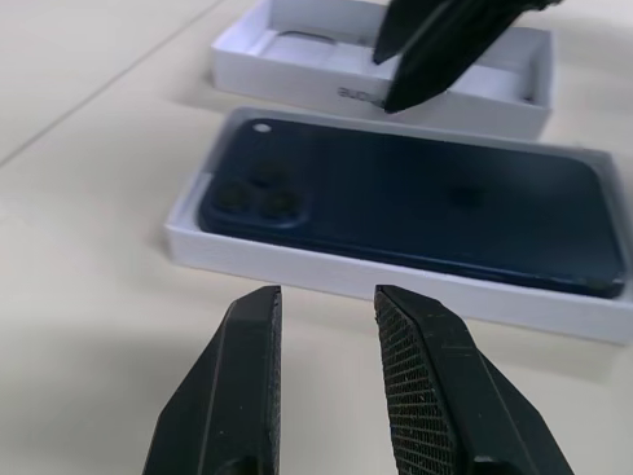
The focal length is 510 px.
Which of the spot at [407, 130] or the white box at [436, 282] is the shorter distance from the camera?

the white box at [436, 282]

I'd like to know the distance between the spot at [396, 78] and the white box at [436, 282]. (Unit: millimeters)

107 mm

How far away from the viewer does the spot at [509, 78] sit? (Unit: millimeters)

315 mm

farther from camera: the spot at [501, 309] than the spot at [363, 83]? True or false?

false

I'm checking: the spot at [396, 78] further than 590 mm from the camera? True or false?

false

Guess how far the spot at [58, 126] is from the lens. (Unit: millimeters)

269 mm

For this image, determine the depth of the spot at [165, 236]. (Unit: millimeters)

212 mm

